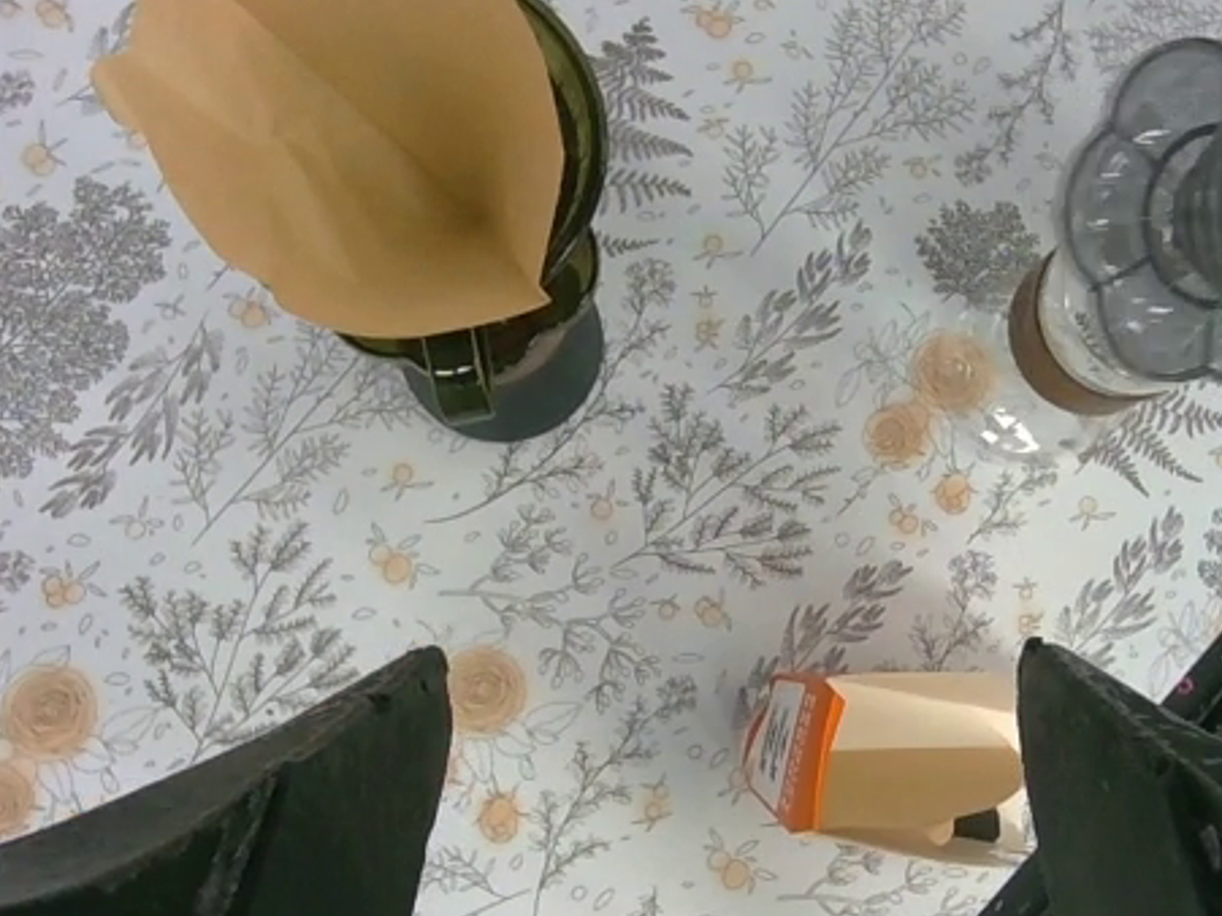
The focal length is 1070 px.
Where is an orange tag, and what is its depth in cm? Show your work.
Position in the image: (792, 735)
Opposite edges: (776, 813), (805, 675)
Size in pixels = √((805 − 776)² + (813 − 675)²) = 141 px
Physical size ≈ 5.0 cm
Depth = focal length × physical size / size in pixels = 1070 × 5.0 / 141 = 37.9 cm
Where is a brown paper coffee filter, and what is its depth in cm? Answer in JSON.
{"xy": [329, 77], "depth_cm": 28.9}
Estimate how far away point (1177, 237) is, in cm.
28.2
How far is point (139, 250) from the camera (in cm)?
47.2
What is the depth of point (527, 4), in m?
0.279
